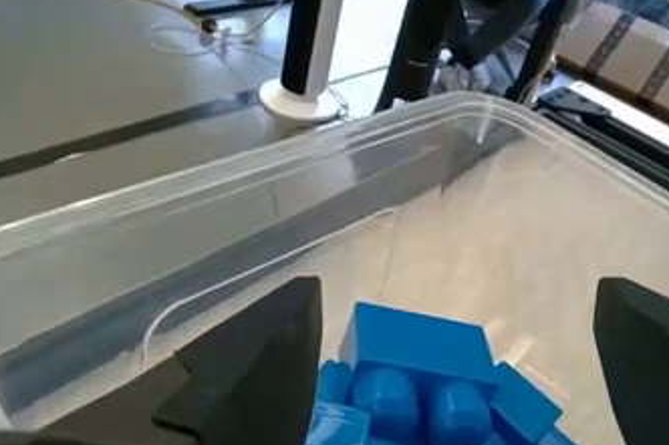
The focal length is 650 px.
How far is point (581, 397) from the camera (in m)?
0.370
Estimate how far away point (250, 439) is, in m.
0.073
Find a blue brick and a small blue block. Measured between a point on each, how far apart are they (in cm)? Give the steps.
Blue brick: at (428, 345), depth: about 29.0 cm
Small blue block: at (383, 393), depth: about 26.5 cm
Difference in the image plane: about 2.4 cm
Depth difference = 29.0 - 26.5 = 2.5 cm
Distance = sqrt(difference in the image plane^2 + depth difference^2) = sqrt(2.4^2 + 2.5^2) = 3.5 cm
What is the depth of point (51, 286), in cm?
17.3
